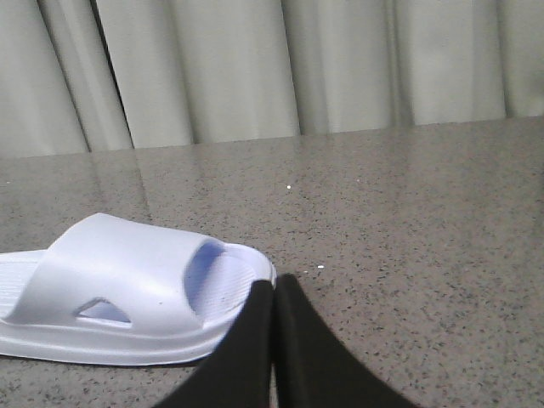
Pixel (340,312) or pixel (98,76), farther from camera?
pixel (98,76)
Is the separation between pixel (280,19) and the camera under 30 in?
yes
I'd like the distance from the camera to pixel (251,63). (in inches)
23.6 in
